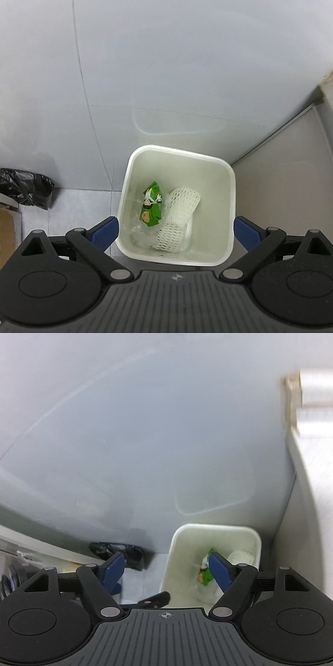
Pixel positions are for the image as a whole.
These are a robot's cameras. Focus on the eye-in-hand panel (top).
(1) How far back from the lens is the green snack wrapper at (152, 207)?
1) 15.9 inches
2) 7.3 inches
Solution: 1)
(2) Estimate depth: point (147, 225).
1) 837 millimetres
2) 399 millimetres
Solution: 2)
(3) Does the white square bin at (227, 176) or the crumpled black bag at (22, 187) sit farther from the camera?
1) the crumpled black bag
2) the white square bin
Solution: 1)
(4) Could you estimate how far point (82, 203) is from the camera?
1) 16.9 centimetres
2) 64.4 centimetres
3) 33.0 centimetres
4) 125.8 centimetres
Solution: 2)
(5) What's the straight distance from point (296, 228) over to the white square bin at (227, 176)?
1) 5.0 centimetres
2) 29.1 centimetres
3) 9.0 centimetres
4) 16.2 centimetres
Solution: 4)
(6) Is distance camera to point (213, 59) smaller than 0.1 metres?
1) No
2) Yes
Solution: 1)
